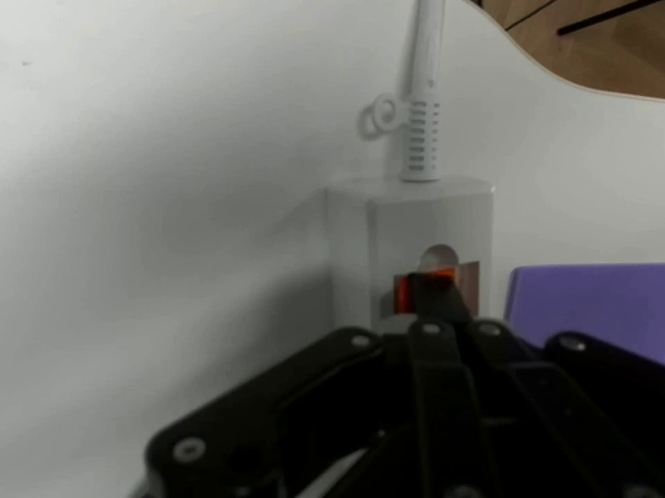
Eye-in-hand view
Comparing the spot at pixel (x=144, y=184) and the spot at pixel (x=519, y=247), the more distant object is the spot at pixel (x=519, y=247).
Comparing the spot at pixel (x=184, y=475) and the partly hidden red-orange switch seen at (x=402, y=296), the more distant object is the partly hidden red-orange switch seen at (x=402, y=296).
Comparing the spot at pixel (x=542, y=191) and the spot at pixel (x=569, y=415), the more distant object is the spot at pixel (x=542, y=191).
